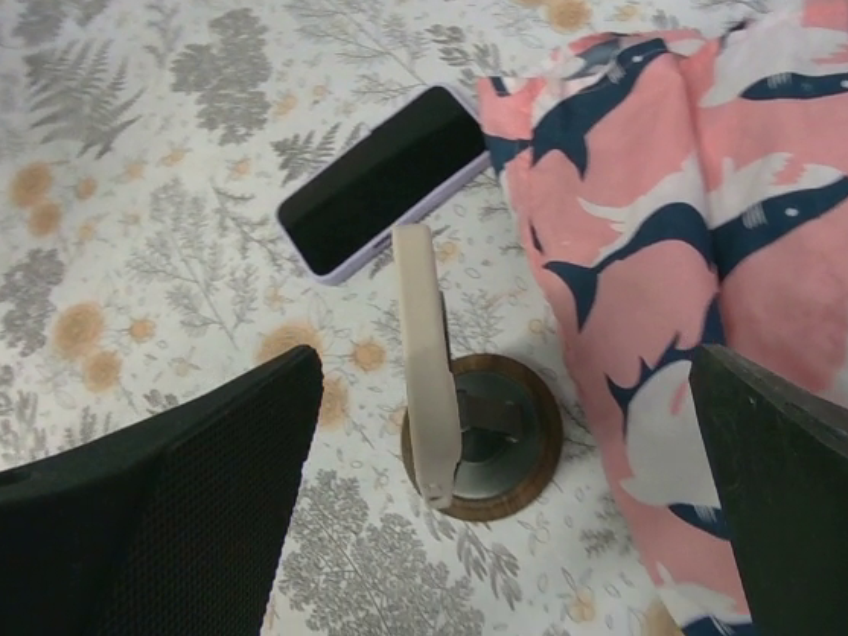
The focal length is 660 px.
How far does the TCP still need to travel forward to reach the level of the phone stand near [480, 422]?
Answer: Approximately 8.1 cm
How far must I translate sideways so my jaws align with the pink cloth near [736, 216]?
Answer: Right 11.3 cm
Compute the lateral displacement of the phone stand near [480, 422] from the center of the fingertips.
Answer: Left 1.6 cm
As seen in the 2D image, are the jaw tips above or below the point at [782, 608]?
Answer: Above
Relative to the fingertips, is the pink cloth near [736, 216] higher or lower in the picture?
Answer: Higher
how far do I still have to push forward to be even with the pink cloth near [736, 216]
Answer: Approximately 15.4 cm
